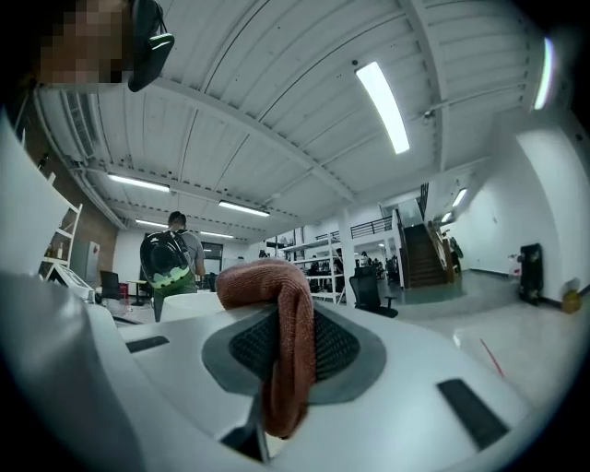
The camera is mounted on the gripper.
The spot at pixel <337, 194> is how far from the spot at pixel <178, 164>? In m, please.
3.476 m.
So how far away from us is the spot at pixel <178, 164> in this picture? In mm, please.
1939 mm.
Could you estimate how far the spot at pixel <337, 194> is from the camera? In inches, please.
130.8 in.
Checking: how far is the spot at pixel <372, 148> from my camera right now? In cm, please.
190.5 cm.
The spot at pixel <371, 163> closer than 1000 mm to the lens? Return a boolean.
False
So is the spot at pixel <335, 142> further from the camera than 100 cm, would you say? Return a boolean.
True
